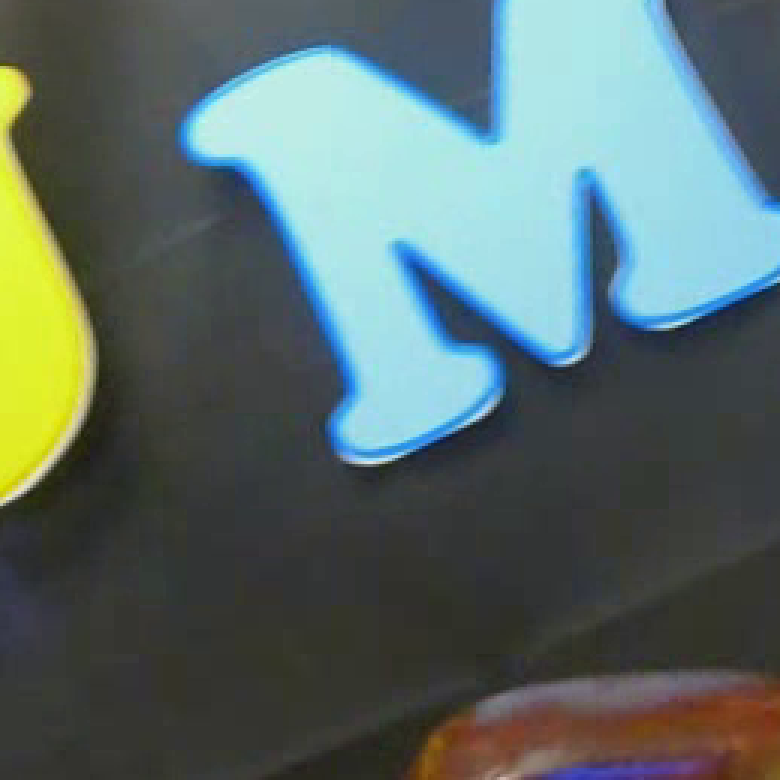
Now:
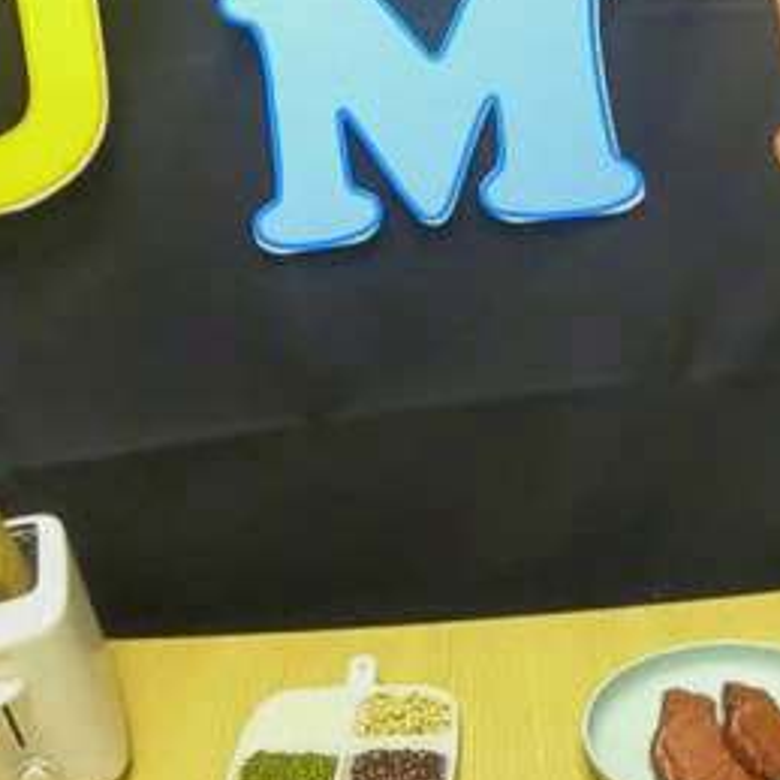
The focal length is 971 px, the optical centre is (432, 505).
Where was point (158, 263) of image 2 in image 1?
[222, 518]
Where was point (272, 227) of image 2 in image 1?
[358, 428]
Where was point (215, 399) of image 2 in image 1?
[372, 672]
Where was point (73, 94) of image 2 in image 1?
[37, 320]
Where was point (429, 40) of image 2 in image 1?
[474, 119]
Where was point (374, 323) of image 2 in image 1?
[532, 516]
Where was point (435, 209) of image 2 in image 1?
[564, 341]
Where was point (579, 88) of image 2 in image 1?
[685, 128]
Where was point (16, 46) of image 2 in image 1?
out of view
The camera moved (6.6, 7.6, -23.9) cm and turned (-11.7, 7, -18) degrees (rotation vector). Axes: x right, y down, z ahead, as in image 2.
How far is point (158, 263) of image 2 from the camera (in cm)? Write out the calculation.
In image 1: (222, 518)
Lens distortion: too large to triangulate
Estimated depth: about 80.7 cm
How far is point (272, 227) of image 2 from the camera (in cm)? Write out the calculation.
In image 1: (358, 428)
Lens distortion: too large to triangulate
Estimated depth: about 80.6 cm
